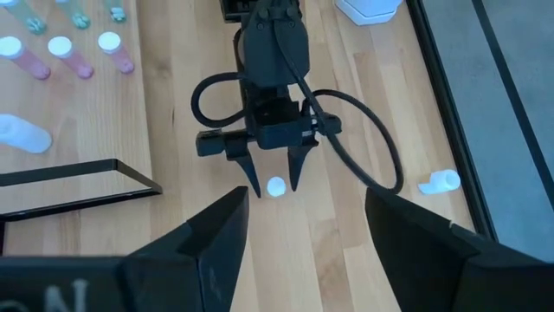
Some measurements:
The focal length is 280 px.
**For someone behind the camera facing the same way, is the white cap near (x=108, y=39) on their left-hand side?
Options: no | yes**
yes

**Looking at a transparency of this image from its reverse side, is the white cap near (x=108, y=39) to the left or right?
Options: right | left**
right

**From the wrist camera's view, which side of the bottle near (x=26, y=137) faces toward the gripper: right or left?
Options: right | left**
right

